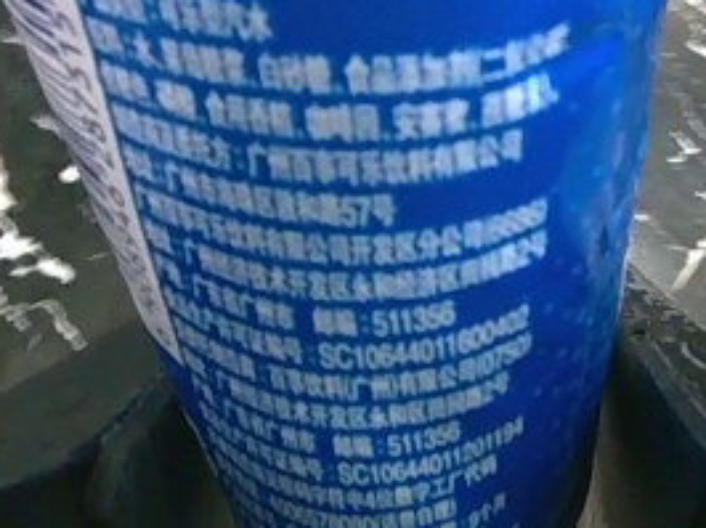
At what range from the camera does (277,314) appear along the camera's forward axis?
77 mm

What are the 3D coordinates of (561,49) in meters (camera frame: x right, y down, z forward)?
(0.013, -0.014, 0.064)

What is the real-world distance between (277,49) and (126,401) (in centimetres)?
4.0

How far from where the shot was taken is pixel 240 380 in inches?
3.28

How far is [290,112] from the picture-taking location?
0.066m

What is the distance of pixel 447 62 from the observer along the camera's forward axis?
2.44 inches

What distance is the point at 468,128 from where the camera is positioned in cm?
6.5

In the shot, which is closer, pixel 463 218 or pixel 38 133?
pixel 463 218

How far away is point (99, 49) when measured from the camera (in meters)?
0.069

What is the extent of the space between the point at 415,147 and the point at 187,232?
0.064ft

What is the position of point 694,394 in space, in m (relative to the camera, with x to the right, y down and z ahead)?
(0.029, 0.011, 0.088)

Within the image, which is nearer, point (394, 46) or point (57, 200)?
point (394, 46)

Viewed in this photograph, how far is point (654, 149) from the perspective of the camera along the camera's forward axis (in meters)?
0.375

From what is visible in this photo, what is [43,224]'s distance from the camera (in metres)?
0.361

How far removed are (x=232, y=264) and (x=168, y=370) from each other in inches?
0.85

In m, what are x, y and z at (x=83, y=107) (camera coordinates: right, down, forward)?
(-0.019, -0.011, 0.074)

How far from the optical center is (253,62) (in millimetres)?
64

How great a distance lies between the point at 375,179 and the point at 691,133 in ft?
1.103

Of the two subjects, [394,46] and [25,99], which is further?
[25,99]
